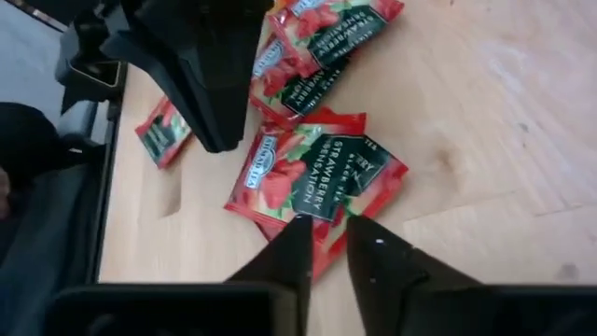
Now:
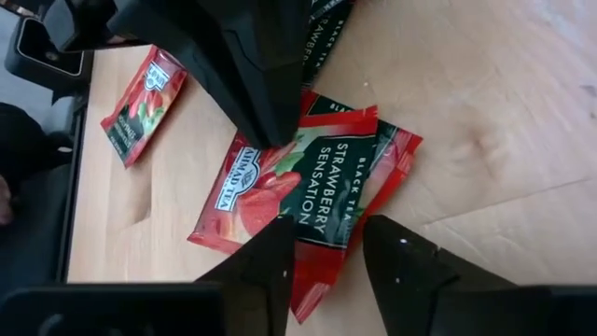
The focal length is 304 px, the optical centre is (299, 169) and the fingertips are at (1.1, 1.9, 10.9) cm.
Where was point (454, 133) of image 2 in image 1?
[429, 153]
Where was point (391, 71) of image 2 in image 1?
[384, 103]
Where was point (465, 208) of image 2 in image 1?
[434, 209]
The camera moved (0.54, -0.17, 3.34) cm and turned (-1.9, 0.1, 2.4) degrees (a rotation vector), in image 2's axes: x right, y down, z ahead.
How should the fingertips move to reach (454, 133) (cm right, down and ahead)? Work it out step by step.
Same point in image 1: (429, 153)
Lens distortion: small
With the camera's turn undone = (429, 153) rotated by (1.9, -0.1, -2.4) degrees = (428, 137)
Disparity in x = 428 - 454 = -26 px
Pixels from centre = 428 - 299 = 129 px
Depth = (focal length · move right - pixels from centre · move ahead) / disparity = (304 · 0.54 - 129 · 3.34) / (-26) = (164.16 - 430.86) / (-26) = -266.7 / (-26) = 10.3 cm
Right of the camera = (x - centre x) · depth / focal length = (454 - 299) · 10.3 / 304 = 5.3 cm
Down from the camera = (y - centre y) · depth / focal length = (133 - 169) · 10.3 / 304 = -1.2 cm
Offset = (right, down, depth) - fingertips = (5.3, -1.2, 10.3) - (1.1, 1.9, 10.9) = (4.2, -3.1, -0.6) cm
Is that point where the fingertips would close? no
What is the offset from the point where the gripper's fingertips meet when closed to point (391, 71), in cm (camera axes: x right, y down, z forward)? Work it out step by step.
Same point in image 1: (384, 103)
Lens distortion: small
With the camera's turn undone = (384, 103) rotated by (1.9, -0.1, -2.4) degrees = (381, 89)
Disparity in y = 89 - 71 = 18 px
Pixels from centre = 89 - 169 = -80 px
Depth = (focal length · move down - pixels from centre · move ahead) / disparity = (304 · (-0.17) - (-80) · 3.34) / 18 = (-51.68 - (-267.2)) / 18 = 215.52 / 18 = 12.0 cm
Right of the camera = (x - centre x) · depth / focal length = (391 - 299) · 12.0 / 304 = 3.6 cm
Down from the camera = (y - centre y) · depth / focal length = (71 - 169) · 12.0 / 304 = -3.9 cm
Offset = (right, down, depth) - fingertips = (3.6, -3.9, 12.0) - (1.1, 1.9, 10.9) = (2.5, -5.8, 1.1) cm
Is that point where the fingertips would close? no
